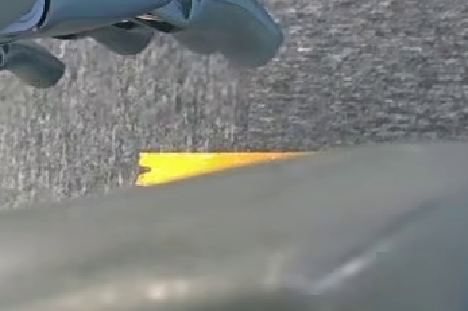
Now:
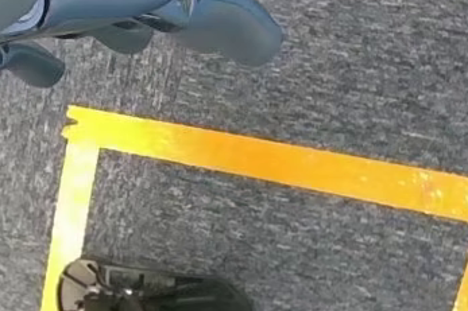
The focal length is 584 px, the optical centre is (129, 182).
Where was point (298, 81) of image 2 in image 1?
[374, 86]
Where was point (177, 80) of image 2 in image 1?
[245, 108]
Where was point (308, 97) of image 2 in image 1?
[387, 100]
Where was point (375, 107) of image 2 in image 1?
[464, 96]
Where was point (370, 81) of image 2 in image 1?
[452, 71]
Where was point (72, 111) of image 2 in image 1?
[144, 158]
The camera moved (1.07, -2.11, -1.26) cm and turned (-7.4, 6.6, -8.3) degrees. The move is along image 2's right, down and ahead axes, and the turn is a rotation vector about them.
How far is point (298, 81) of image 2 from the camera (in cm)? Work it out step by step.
Match in image 1: (374, 86)
Lens distortion: small
Without the rotation = (374, 86) rotated by (7.4, -6.6, 8.3) degrees = (320, 44)
Parallax in y = 44 − 81 = -37 px
Pixels from centre = 44 − 182 = -138 px
Depth = (focal length × move down − pixels from centre × move ahead) ÷ parallax = (584 × (-2.11) − (-138) × (-1.26)) ÷ (-37) = (-1232.24 − 173.88) ÷ (-37) = -1406.12 ÷ (-37) = 38.0 cm
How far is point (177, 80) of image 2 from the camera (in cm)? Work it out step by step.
Match in image 1: (245, 108)
Lens distortion: small
Without the rotation = (245, 108) rotated by (7.4, -6.6, 8.3) degrees = (193, 45)
Parallax in y = 45 − 80 = -35 px
Pixels from centre = 45 − 182 = -137 px
Depth = (focal length × move down − pixels from centre × move ahead) ÷ parallax = (584 × (-2.11) − (-137) × (-1.26)) ÷ (-35) = (-1232.24 − 172.62) ÷ (-35) = -1404.86 ÷ (-35) = 40.1 cm
